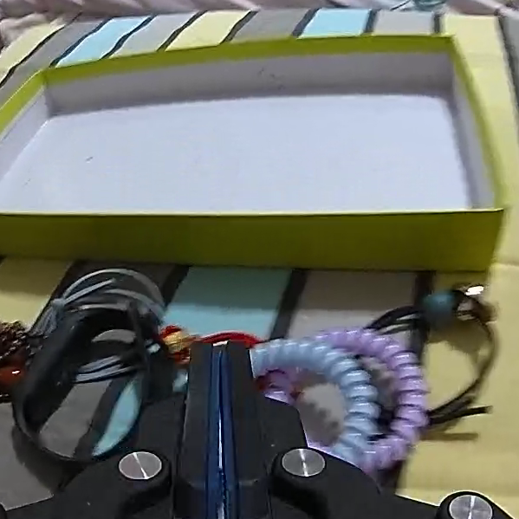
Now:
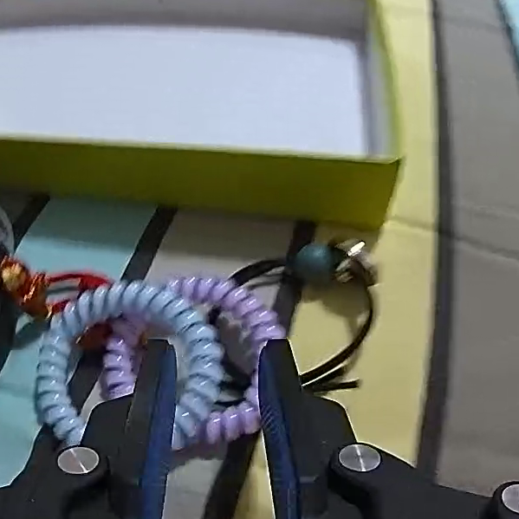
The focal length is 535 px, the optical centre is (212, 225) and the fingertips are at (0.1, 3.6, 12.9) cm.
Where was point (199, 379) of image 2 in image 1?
[357, 417]
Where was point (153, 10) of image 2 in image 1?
[252, 82]
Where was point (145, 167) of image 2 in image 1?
[274, 234]
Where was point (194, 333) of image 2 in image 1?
[347, 378]
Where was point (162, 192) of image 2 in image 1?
[293, 256]
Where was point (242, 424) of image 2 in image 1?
[392, 453]
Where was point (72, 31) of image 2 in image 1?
[177, 107]
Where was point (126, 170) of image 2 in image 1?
[257, 238]
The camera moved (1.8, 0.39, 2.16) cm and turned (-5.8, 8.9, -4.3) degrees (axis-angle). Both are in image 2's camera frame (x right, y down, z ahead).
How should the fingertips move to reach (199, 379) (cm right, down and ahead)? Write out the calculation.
Match in image 1: (357, 417)
Lens distortion: too large to triangulate
Depth by eye: about 13.4 cm
Right of the camera = (x - centre x) * depth / focal length = (199 - 212) * 13.4 / 535 = -0.3 cm
Down from the camera = (y - centre y) * depth / focal length = (379 - 225) * 13.4 / 535 = 3.9 cm
From the fingertips = (right, down, depth) - fingertips = (-0.3, 3.9, 13.4) - (0.1, 3.6, 12.9) = (-0.4, 0.3, 0.5) cm
Between the fingers? yes
